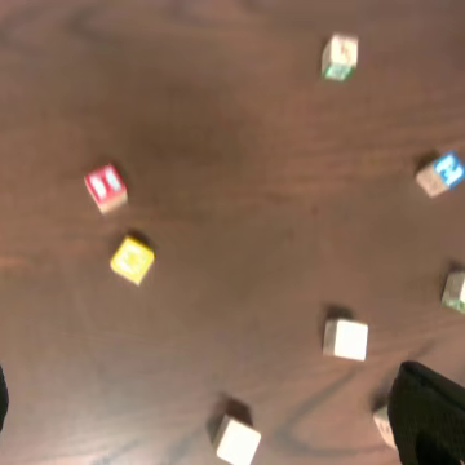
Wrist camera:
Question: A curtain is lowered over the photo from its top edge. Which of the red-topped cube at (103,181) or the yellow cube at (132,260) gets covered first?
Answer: The red-topped cube

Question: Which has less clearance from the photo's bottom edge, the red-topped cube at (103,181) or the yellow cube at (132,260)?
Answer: The yellow cube

